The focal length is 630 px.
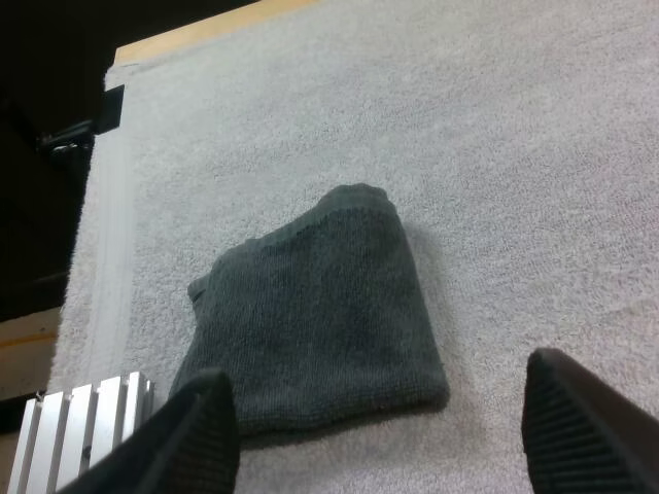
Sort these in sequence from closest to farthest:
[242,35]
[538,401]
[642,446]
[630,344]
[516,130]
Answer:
[642,446], [538,401], [630,344], [516,130], [242,35]

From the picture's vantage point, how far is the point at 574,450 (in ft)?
0.282

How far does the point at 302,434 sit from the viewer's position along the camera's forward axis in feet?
1.078

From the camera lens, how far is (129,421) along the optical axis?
349 mm

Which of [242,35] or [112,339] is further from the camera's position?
[242,35]

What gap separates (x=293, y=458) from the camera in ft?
1.057

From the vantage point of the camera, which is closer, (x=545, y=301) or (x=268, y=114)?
(x=545, y=301)

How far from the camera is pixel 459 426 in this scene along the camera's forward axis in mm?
311

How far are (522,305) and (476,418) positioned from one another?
73mm

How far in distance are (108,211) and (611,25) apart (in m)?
0.425

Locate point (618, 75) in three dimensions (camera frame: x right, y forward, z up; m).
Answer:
(0.199, 0.456, 0.132)

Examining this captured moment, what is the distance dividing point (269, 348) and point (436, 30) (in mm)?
363

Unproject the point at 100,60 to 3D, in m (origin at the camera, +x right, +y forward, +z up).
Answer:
(-0.303, 0.792, 0.249)

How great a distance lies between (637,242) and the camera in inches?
14.05

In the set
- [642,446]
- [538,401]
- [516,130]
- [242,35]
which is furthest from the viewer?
[242,35]

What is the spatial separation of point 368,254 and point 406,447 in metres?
0.102

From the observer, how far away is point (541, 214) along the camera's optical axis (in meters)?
0.388

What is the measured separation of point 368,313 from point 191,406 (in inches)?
9.14

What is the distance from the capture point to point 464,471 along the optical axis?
296mm

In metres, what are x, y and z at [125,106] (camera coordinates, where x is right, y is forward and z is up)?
(-0.210, 0.610, 0.147)

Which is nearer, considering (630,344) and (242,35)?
(630,344)

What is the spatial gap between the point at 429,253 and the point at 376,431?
121mm

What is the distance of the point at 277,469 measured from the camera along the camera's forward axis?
321 millimetres
